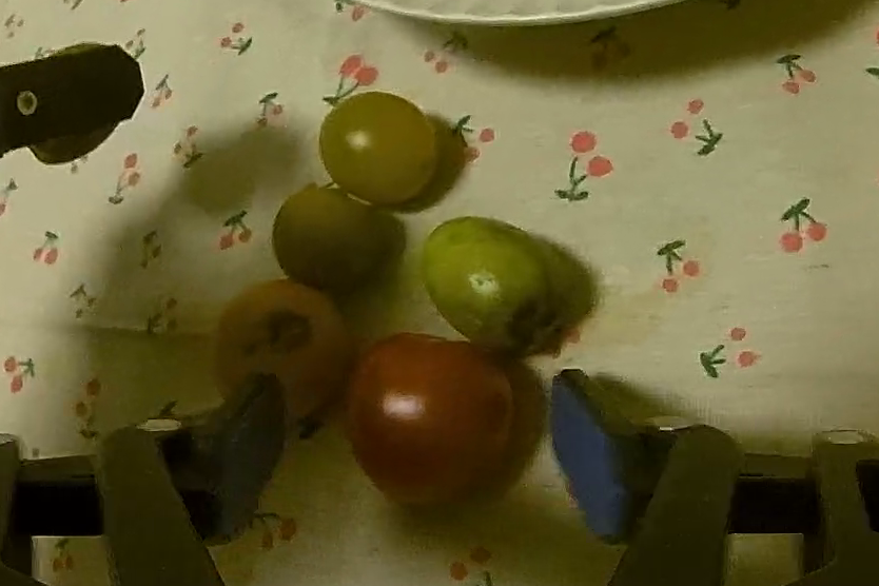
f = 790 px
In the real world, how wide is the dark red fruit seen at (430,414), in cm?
3.7
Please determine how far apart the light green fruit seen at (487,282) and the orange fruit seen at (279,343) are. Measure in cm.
5.0
